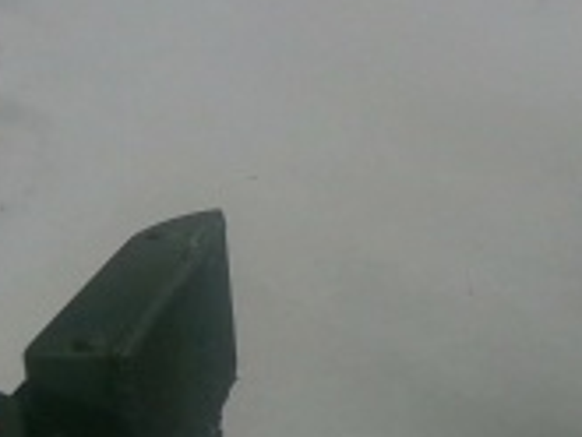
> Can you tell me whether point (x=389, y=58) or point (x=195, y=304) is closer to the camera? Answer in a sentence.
I'd say point (x=195, y=304).
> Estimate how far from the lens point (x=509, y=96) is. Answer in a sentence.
I'd estimate 17 cm.
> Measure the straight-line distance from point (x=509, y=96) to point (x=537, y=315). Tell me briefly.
approx 6 cm
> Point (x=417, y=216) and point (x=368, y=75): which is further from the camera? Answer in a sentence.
Point (x=368, y=75) sits farther back.
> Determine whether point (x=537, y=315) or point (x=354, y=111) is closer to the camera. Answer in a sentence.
Point (x=537, y=315) is nearer.
